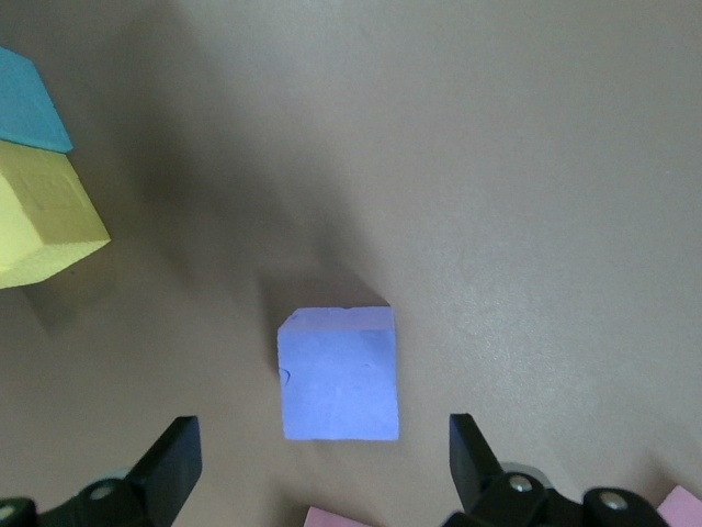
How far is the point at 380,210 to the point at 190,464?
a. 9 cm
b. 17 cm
b. 17 cm
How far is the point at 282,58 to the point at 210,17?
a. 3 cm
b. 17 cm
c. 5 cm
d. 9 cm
c. 5 cm
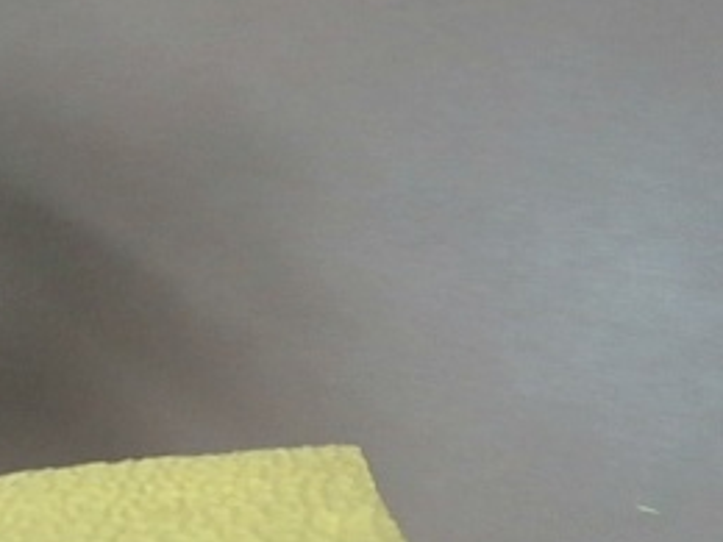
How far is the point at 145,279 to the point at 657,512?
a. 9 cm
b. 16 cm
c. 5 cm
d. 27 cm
b. 16 cm
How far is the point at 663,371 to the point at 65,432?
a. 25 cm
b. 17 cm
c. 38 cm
b. 17 cm
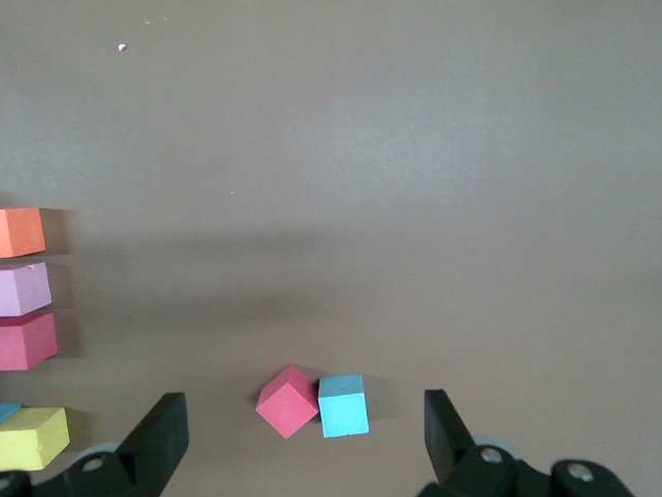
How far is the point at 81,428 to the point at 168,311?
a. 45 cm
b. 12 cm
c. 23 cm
c. 23 cm
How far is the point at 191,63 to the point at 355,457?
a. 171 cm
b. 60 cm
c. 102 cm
b. 60 cm
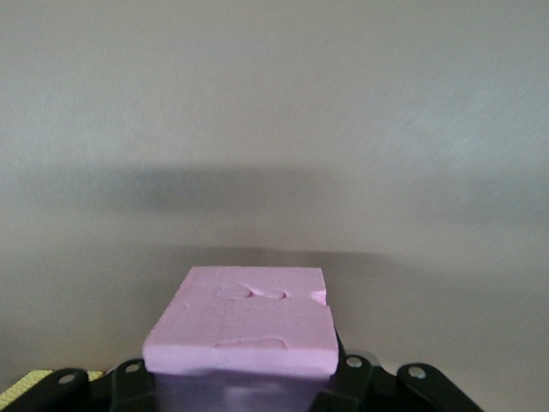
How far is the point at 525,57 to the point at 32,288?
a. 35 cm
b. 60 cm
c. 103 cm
a. 35 cm
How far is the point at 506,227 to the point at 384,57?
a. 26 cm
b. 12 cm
b. 12 cm
